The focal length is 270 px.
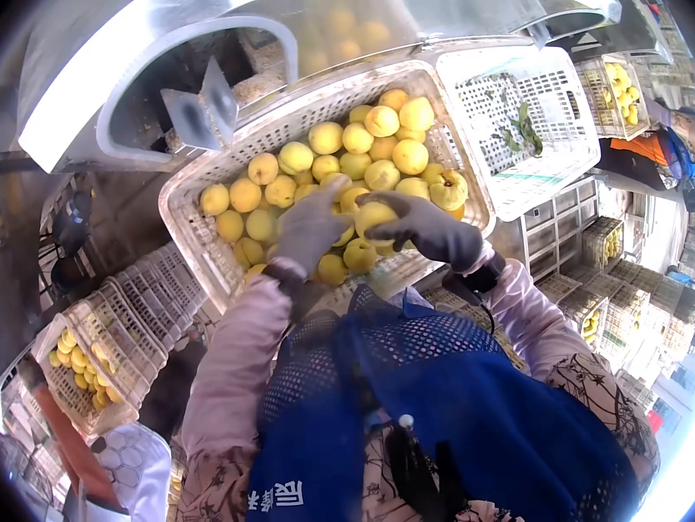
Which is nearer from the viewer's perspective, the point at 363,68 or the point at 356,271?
the point at 363,68

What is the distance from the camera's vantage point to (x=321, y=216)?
403 mm

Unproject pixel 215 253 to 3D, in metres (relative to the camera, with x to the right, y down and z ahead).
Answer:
(-0.257, -0.016, 0.473)

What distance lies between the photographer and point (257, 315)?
31.6 cm

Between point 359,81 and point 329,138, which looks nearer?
point 359,81

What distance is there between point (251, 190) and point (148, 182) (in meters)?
1.156

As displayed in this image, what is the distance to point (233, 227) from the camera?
544 millimetres

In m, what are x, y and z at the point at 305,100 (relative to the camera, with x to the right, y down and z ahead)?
(-0.066, -0.245, 0.352)

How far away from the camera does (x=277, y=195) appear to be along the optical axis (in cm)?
54.0

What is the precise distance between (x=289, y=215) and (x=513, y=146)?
0.758m

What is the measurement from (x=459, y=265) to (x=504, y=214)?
0.224m

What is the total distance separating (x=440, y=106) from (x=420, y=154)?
10.5 cm

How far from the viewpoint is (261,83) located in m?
0.277

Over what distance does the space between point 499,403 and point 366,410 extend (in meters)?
0.107

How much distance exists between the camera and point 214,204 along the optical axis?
19.52 inches

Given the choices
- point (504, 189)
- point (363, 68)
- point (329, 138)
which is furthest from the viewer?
point (504, 189)

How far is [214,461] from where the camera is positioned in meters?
0.162

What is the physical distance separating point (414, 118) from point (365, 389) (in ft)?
1.461

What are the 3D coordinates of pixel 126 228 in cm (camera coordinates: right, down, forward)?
(-103.0, -15.9, 91.6)

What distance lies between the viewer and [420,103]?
41.4cm

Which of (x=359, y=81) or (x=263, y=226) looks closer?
(x=359, y=81)

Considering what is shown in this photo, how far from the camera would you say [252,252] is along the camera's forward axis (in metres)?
0.562

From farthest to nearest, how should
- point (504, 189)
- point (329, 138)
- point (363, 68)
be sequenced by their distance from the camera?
1. point (504, 189)
2. point (329, 138)
3. point (363, 68)
